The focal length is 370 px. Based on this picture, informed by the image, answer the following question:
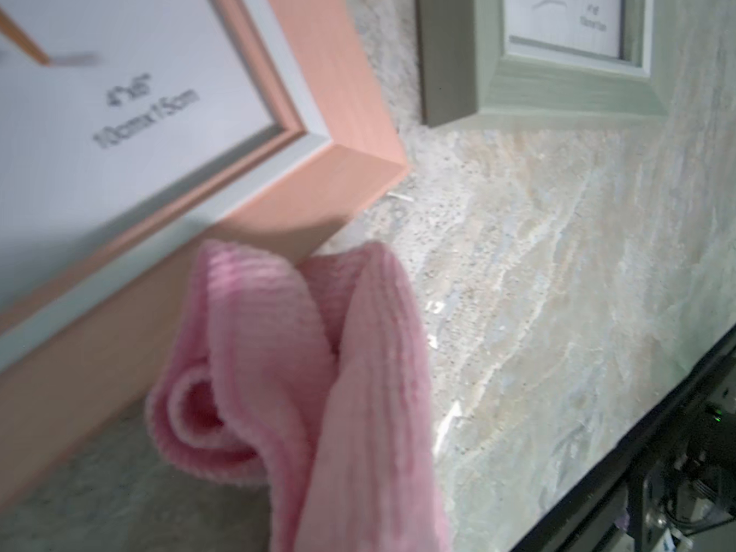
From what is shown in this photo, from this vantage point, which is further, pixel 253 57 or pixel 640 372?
pixel 640 372

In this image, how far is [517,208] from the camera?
0.543 feet

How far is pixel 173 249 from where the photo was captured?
7.5 cm

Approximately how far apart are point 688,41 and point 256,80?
296 millimetres

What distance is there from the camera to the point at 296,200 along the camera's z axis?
88 mm

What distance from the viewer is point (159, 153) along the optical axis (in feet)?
0.24

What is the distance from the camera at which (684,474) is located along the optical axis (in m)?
0.29

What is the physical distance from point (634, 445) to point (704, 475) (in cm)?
7.6

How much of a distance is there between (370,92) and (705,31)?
0.964ft

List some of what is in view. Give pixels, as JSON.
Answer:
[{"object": "pink cloth", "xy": [320, 378]}]

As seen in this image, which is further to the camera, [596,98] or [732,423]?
[732,423]

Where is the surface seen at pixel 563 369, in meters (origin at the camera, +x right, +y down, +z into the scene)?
(0.103, 0.047, 0.204)

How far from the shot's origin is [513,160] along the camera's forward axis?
0.525 feet

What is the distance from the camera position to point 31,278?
65 millimetres

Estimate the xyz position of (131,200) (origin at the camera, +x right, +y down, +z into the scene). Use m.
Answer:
(-0.049, -0.015, 0.073)

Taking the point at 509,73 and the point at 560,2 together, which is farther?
the point at 560,2

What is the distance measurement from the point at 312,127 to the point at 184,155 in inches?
1.21

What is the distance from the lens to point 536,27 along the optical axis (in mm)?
145
